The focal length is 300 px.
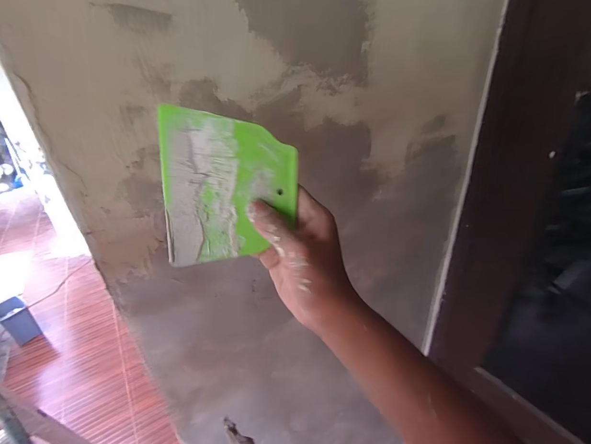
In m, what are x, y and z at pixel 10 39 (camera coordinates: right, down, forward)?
(-0.235, -0.150, 0.248)

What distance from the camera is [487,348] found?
1.02 metres

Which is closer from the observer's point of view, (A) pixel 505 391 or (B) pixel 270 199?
(B) pixel 270 199

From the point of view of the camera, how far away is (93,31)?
278mm

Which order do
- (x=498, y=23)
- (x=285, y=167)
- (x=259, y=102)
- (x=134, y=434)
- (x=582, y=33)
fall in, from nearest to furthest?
(x=285, y=167), (x=259, y=102), (x=582, y=33), (x=498, y=23), (x=134, y=434)

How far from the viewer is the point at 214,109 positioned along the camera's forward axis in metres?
0.37

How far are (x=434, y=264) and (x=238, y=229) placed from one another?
2.635 ft

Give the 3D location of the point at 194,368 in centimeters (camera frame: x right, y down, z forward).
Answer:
(-16.9, 24.6, 50.5)

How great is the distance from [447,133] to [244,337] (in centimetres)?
58.8

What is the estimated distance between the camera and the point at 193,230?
0.25m

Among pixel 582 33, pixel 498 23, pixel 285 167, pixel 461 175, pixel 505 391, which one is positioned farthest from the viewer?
pixel 505 391

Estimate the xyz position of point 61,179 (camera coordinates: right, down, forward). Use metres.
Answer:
(-0.237, -0.043, 0.305)

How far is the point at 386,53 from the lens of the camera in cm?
48.1

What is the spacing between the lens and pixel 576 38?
51.8 cm

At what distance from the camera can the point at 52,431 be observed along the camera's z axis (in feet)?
1.58

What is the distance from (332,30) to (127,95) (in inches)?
11.01

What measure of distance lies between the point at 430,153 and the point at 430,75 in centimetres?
15.9

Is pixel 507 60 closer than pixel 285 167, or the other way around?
pixel 285 167

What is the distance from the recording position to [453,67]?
586mm

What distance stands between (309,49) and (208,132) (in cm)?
25.3

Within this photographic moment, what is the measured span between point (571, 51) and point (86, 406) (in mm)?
2872

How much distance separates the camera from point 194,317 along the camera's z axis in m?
0.47

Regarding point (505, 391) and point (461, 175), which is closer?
point (461, 175)
